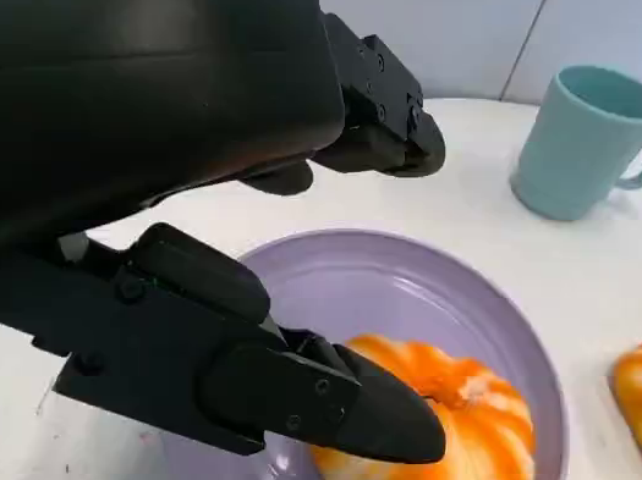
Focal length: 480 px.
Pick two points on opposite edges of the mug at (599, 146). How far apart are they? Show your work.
Real size: about 11.3 cm
Edges: (563, 218), (633, 80)
Apparent size = sqrt((633 - 563)^2 + (218 - 80)^2) = 155 px
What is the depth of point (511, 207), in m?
0.393
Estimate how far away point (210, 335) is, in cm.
9.5
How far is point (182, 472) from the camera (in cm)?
20.3
